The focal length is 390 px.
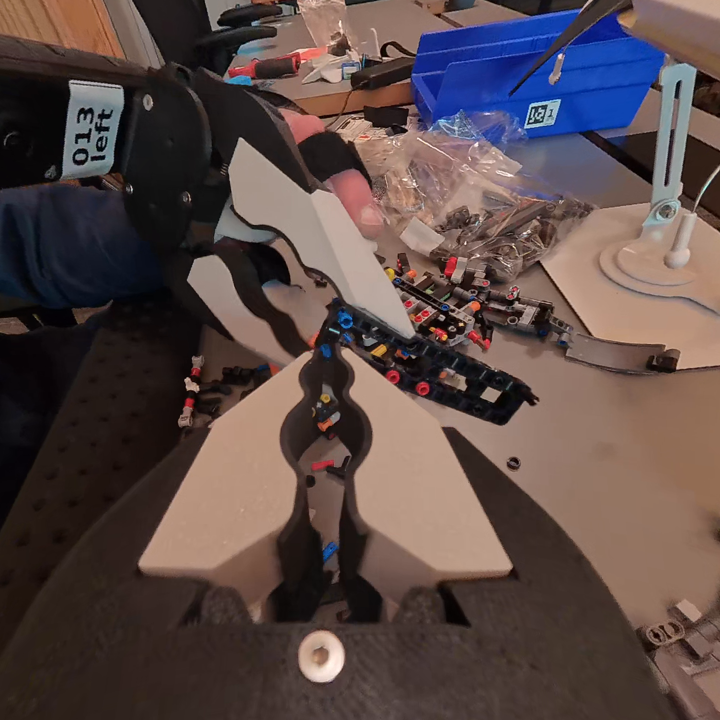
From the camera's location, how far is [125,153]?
0.182 m

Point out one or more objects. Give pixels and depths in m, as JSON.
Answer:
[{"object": "blue bin", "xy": [480, 88], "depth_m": 0.549}, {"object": "grey table", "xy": [612, 452], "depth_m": 0.255}, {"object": "white lamp stand", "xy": [662, 238], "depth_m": 0.407}]

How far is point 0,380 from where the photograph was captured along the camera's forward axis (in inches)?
12.49

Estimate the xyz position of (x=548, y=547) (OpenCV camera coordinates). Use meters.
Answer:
(0.032, 0.033, 0.068)

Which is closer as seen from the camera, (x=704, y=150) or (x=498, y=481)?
(x=498, y=481)

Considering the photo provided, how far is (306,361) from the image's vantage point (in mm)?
120

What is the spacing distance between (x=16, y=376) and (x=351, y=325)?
386mm

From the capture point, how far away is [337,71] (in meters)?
0.801

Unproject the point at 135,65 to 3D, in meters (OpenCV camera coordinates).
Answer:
(-0.104, -0.133, 0.178)

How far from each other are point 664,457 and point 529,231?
224mm

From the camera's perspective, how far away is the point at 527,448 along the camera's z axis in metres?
0.259

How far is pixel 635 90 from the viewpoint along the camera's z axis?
22.60 inches

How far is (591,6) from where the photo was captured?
43.0cm

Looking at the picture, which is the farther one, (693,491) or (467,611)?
(693,491)

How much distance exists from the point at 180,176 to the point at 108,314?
24.9cm

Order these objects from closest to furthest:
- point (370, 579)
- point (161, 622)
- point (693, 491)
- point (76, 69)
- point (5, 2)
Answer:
point (161, 622) → point (370, 579) → point (76, 69) → point (693, 491) → point (5, 2)

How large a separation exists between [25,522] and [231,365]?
0.568 feet

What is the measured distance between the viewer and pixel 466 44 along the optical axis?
684mm
